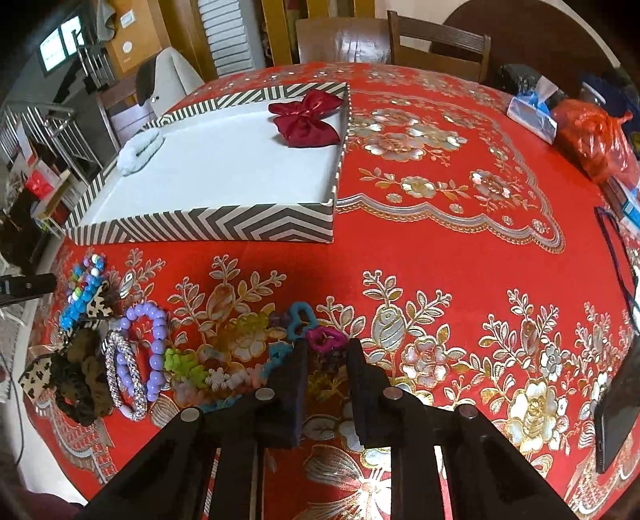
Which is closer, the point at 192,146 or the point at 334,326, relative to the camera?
the point at 334,326

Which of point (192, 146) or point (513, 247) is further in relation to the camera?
point (192, 146)

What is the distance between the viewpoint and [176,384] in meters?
0.122

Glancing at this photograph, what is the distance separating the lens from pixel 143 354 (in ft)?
0.437

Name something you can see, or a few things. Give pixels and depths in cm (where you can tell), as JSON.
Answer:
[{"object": "red satin bow", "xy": [308, 118], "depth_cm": 20.9}, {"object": "chunky plastic chain", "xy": [248, 360]}, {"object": "white fluffy scrunchie", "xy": [138, 154], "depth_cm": 23.0}]

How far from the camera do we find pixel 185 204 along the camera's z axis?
0.192 m

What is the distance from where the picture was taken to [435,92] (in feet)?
0.980

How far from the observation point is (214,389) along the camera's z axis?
117 millimetres

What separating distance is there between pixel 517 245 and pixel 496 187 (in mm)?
70

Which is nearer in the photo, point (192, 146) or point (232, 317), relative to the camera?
point (232, 317)

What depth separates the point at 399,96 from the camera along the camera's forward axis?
28.0 cm

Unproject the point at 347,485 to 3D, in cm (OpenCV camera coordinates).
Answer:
(1.3, 10.3, 9.6)

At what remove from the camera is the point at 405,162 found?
0.647 ft

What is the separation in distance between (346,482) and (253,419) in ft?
0.244

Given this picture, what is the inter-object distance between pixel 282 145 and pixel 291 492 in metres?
0.278

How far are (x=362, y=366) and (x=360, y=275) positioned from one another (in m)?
0.065

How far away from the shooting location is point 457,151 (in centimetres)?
20.7

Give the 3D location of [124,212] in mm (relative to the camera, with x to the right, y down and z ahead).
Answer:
(-225, -82, 204)
